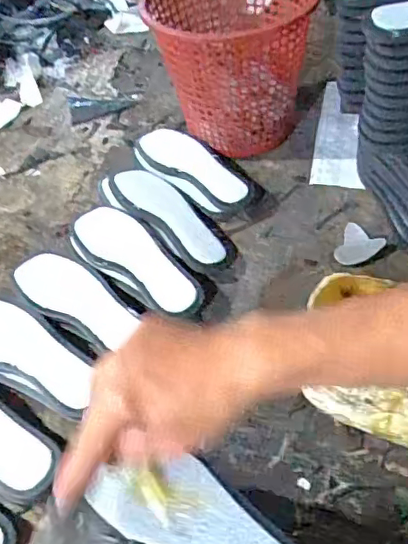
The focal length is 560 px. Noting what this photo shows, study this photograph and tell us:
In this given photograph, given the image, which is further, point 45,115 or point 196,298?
point 45,115

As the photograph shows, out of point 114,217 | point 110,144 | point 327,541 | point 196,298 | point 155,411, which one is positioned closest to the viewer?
point 155,411

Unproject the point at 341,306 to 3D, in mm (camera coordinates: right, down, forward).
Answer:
(89, 22, 360)

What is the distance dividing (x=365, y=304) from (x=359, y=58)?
1.389ft

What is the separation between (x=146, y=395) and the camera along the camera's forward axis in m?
0.341

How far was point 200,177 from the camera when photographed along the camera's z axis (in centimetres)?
85.2

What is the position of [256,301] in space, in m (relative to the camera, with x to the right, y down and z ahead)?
(0.070, 0.038, 0.743)

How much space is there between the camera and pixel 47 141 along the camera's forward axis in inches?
39.52

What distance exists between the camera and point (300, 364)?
0.343 m

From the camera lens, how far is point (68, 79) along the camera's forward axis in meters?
1.143

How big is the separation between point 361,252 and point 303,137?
0.813 ft

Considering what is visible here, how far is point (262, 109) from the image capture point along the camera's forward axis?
33.54 inches

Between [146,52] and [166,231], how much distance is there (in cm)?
56.2

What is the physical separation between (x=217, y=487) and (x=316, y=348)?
0.160 metres

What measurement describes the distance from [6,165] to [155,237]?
372 mm

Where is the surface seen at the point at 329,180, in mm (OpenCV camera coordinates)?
(198, -145, 864)

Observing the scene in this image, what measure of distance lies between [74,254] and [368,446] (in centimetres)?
46.5

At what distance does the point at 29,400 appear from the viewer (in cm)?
67.7

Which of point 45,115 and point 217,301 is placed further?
point 45,115

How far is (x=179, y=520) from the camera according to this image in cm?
42.3

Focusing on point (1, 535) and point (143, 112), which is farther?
point (143, 112)

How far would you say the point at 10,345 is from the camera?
0.686 metres

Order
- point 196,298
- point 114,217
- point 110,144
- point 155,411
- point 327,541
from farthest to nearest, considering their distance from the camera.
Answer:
point 110,144 > point 114,217 > point 196,298 > point 327,541 > point 155,411
